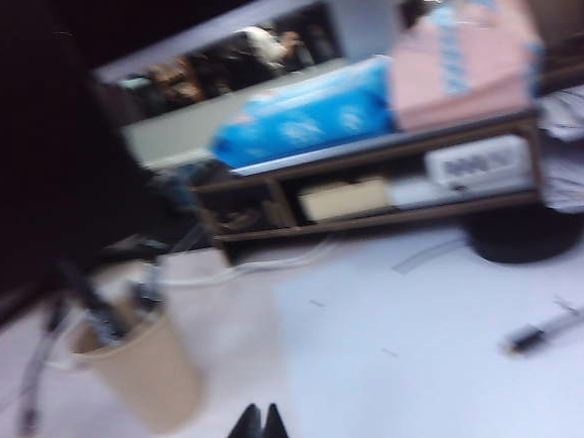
Q1. State the distance between the gripper fingertips and the cup seen at <142, 369>. I need it in centimeters.
A1. 26.3cm

